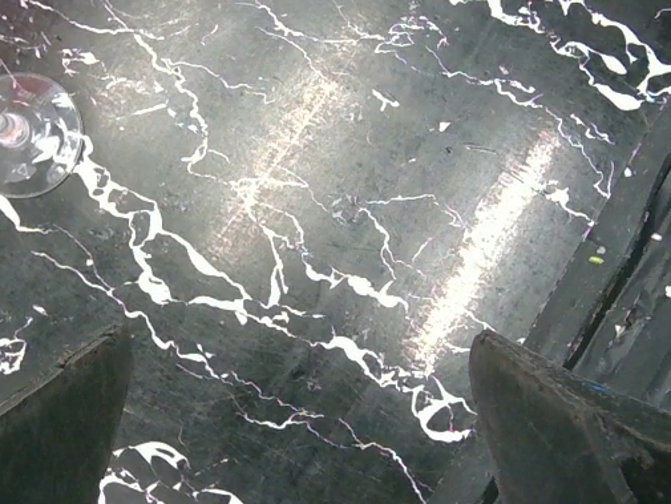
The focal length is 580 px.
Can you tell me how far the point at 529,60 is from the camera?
32.2 centimetres

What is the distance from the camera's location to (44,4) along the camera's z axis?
0.312 meters

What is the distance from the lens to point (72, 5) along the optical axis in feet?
1.026

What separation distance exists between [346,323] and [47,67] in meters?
0.216

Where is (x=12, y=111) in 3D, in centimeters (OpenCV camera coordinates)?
(-17.7, -7.7, 30.6)

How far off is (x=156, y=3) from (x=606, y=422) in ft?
1.026

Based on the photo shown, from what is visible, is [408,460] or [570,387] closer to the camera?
[570,387]

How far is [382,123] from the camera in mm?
317

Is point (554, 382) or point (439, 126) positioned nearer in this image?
point (554, 382)

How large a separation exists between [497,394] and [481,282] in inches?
7.52

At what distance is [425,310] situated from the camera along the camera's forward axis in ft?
1.023

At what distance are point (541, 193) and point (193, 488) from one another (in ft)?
0.809

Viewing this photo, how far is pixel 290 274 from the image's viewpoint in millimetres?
310

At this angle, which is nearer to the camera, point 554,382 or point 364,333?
point 554,382

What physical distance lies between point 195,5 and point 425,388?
0.244 meters

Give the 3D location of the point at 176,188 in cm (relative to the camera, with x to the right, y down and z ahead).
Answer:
(-8.7, -3.5, 30.9)

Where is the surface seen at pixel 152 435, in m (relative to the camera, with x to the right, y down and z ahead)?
(-0.099, 0.099, 0.301)

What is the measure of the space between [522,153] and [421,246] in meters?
0.075

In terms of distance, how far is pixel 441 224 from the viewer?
1.033 feet

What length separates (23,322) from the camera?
30.2cm

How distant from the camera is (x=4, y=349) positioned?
0.985 ft
